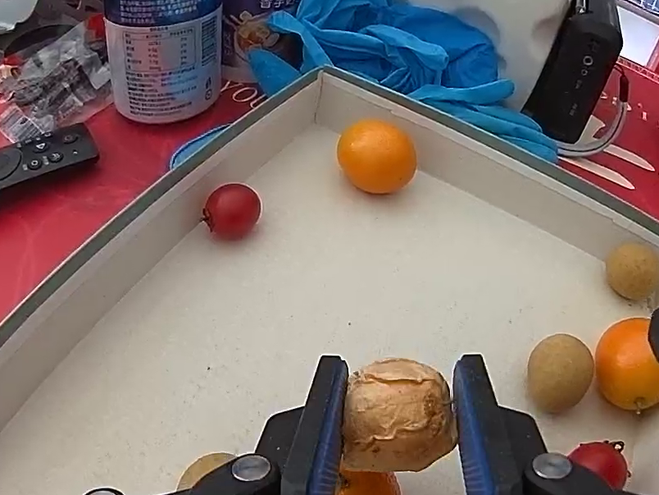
Where would the white tray near [166, 338] land, bottom or top, once the image is given a quarter-turn clockwise? top
In a per-half count of items, which half's total, right or left, does the white tray near [166, 338] add to? left
